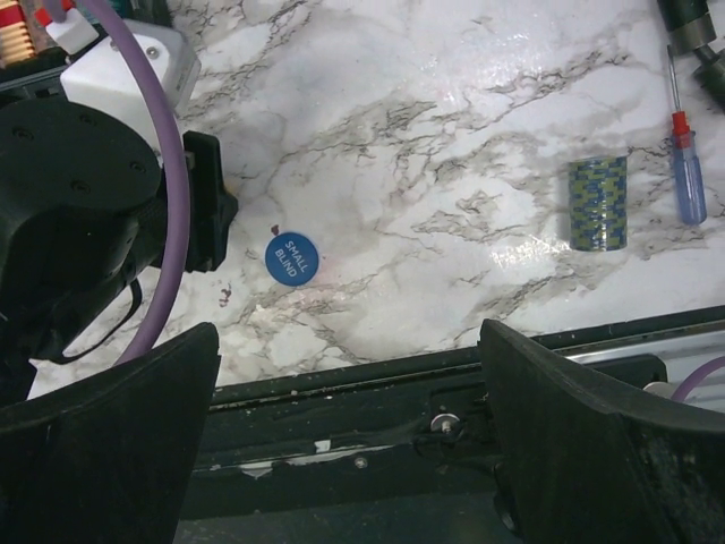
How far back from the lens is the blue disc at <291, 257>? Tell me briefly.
39.7 cm.
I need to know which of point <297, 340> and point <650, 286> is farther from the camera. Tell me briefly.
It's point <297, 340>.
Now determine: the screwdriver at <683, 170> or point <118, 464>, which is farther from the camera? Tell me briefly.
The screwdriver at <683, 170>.
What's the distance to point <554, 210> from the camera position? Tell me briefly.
Estimated at 35.6 cm.
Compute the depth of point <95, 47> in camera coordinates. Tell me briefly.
Its depth is about 22.4 cm.
